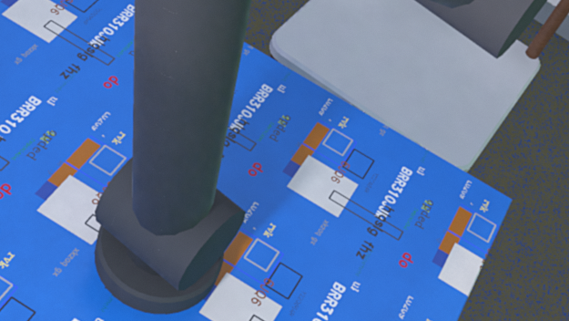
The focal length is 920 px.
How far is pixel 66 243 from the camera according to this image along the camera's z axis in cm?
103.2

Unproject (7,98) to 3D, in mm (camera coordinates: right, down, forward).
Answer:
(-340, -75, 1130)

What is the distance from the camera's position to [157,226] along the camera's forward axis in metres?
0.91

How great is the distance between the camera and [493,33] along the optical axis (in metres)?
0.77

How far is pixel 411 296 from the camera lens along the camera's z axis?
3.661ft

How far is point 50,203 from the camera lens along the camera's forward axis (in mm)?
1057

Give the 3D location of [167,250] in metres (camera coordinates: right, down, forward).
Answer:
(-0.117, 0.090, 0.926)

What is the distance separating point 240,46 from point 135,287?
385 millimetres

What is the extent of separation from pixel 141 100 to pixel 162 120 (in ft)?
0.08

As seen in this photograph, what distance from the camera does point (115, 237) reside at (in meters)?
1.01

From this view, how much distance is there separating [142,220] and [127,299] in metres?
0.12

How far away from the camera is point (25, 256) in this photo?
3.306 feet

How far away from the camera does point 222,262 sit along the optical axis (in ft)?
3.40

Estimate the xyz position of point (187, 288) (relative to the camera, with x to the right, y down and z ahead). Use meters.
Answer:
(-0.106, 0.139, 0.998)

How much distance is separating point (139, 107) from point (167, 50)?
0.357 feet

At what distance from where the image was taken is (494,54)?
0.79 metres
